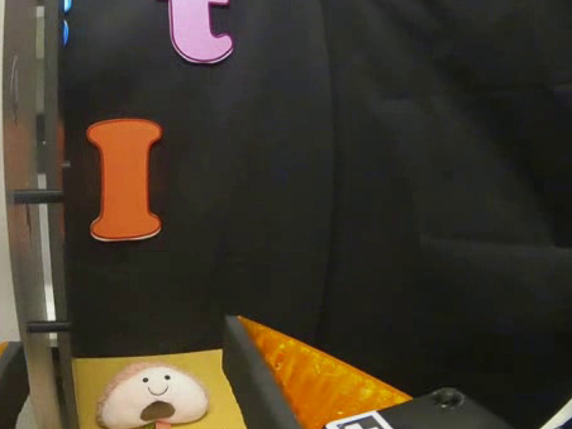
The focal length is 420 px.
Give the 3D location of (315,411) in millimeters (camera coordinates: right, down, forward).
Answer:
(14, 60, 100)

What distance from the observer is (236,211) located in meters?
1.08

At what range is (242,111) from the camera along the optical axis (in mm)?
1033

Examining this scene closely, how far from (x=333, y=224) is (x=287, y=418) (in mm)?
1143

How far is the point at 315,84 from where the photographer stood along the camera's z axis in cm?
111.4

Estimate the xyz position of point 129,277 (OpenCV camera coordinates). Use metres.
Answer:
(-0.395, 0.194, 0.989)

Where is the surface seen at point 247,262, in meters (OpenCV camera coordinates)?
(-0.103, 0.151, 1.132)

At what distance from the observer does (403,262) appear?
1.04 meters

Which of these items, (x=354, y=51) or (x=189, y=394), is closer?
(x=189, y=394)

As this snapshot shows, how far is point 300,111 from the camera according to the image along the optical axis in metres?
1.11

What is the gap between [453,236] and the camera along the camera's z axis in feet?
3.03

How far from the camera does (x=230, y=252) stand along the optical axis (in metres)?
1.10

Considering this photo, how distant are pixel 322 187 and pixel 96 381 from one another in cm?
83.6

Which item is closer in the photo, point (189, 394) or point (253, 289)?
point (189, 394)

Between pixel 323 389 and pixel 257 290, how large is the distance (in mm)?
1075

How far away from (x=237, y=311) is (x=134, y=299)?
11.97 inches

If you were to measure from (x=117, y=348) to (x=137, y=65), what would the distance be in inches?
34.64

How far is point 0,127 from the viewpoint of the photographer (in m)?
0.16

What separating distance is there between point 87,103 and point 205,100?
30.0 centimetres

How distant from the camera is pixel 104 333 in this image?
3.271 feet

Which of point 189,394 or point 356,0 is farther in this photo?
point 356,0
